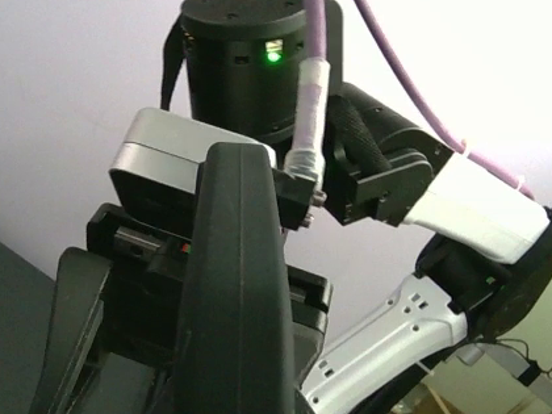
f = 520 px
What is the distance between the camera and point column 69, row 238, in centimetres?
approx. 73.3 centimetres
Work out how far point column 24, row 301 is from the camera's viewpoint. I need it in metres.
approx. 0.593 metres
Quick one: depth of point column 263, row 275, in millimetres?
approx. 65 millimetres
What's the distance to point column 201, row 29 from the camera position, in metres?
approx. 0.212 metres
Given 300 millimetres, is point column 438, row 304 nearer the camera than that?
no
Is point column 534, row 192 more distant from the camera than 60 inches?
no
